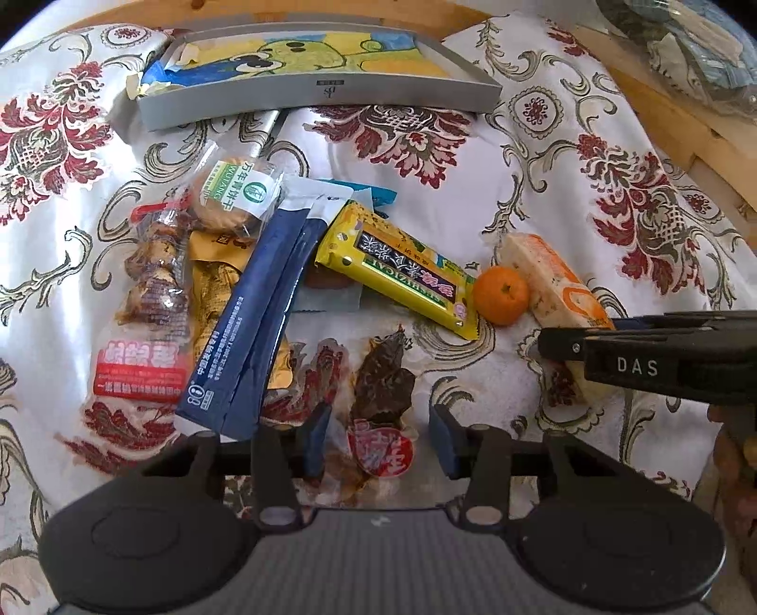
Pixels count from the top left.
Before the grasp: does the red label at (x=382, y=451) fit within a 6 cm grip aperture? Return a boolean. true
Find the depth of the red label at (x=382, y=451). The depth is 14 cm.
